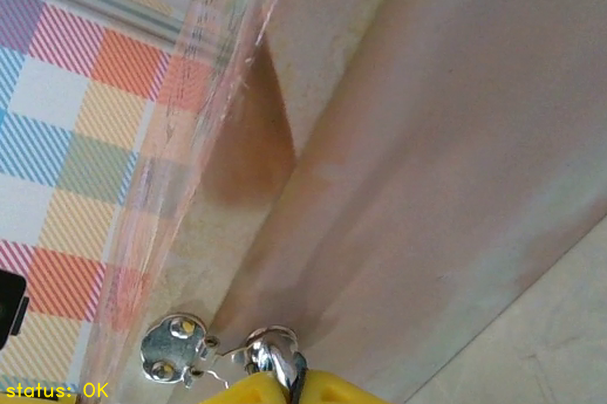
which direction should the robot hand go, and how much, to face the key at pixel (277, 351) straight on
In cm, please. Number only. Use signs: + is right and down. (-0.3, -0.7)
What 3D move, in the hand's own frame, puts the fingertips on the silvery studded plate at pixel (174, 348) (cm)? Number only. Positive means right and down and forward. (-2.6, -0.4, 0.9)
